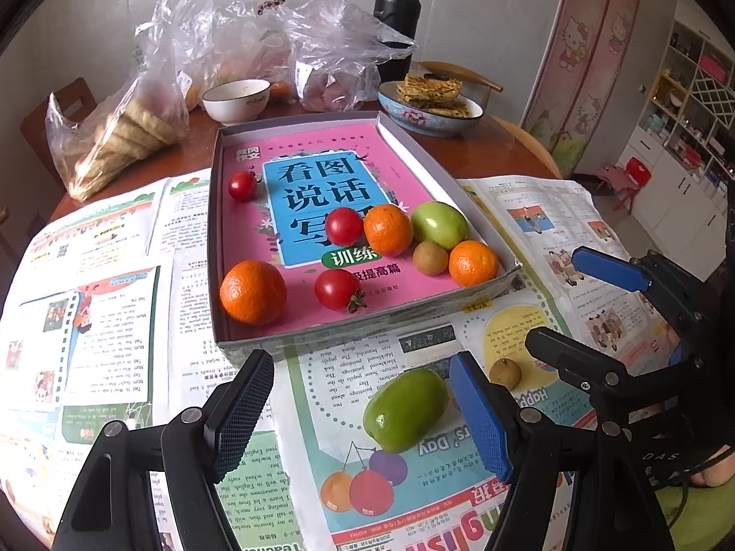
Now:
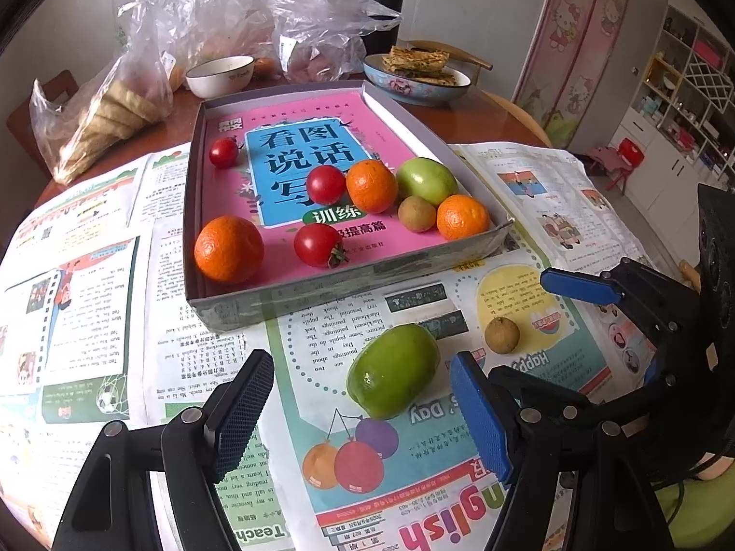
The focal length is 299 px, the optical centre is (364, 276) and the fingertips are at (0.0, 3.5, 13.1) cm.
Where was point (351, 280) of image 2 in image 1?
[368, 326]
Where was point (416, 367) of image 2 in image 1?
[426, 405]
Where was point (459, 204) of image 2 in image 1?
[471, 251]
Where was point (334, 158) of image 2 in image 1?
[350, 195]
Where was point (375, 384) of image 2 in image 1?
[387, 419]
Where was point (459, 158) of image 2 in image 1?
[469, 196]
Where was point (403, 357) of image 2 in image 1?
[414, 396]
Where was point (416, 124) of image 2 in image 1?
[430, 162]
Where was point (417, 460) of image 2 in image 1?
[423, 487]
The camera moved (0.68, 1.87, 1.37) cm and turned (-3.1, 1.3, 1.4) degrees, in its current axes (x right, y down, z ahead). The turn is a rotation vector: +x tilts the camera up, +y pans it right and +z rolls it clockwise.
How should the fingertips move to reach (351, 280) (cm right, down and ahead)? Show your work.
In image 1: (368, 326)
Lens distortion: small
Without the rotation = (368, 326) rotated by (3.1, -1.3, -1.4) degrees = (362, 309)
Shift in y = 309 - 280 = 29 px
Pixels from centre = 309 - 276 = 33 px
Depth = (focal length * move down - pixels from centre * move ahead) / shift = (299 * 1.87 - 33 * 1.37) / 29 = (559.13 - 45.21) / 29 = 513.92 / 29 = 17.7 cm
Right of the camera = (x - centre x) * depth / focal length = (351 - 364) * 17.7 / 299 = -0.8 cm
Down from the camera = (y - centre y) * depth / focal length = (280 - 276) * 17.7 / 299 = 0.2 cm
From the fingertips = (right, down, depth) - fingertips = (-0.8, 0.2, 17.7) - (0.0, 3.5, 13.1) = (-0.8, -3.3, 4.6) cm
Between the fingers? no
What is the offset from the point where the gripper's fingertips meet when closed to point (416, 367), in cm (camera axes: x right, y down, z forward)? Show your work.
In image 1: (426, 405)
Lens distortion: too large to triangulate
Depth by eye: about 13.1 cm
Right of the camera: about 2.4 cm
Down from the camera: about 4.2 cm
From the fingertips = (right, down, depth) - fingertips = (2.4, 4.2, 13.1) - (0.0, 3.5, 13.1) = (2.4, 0.7, 0.0) cm
Between the fingers? maybe
